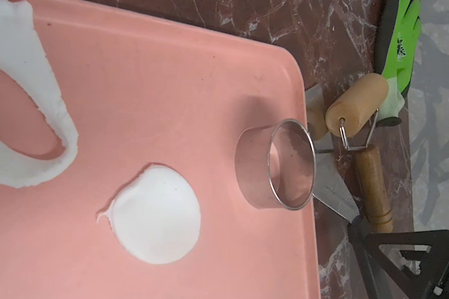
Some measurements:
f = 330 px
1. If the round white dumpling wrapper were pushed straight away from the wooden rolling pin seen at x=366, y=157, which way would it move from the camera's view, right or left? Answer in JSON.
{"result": "left"}
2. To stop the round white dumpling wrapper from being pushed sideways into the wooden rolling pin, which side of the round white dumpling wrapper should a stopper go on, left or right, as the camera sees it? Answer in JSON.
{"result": "right"}
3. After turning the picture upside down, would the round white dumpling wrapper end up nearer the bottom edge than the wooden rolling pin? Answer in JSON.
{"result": "no"}
